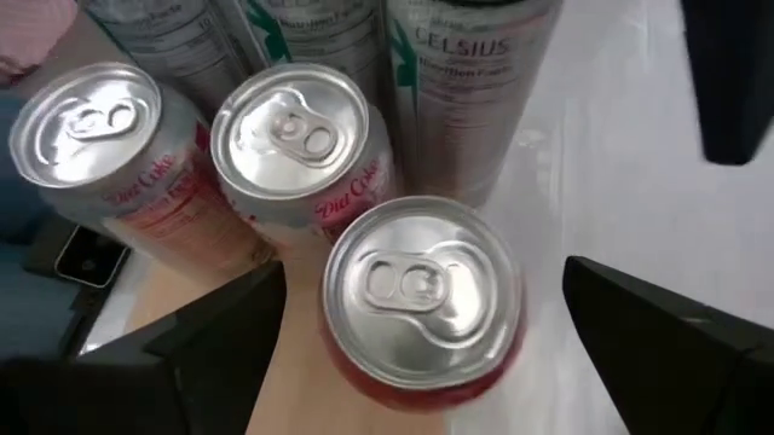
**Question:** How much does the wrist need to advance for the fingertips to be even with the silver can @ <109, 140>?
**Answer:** The silver can @ <109, 140>: 40 millimeters.

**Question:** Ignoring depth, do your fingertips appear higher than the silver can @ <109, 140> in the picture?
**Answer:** No.

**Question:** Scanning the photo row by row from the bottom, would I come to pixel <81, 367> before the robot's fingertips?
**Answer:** Yes.

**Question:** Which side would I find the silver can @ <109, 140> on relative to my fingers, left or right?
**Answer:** That's left.

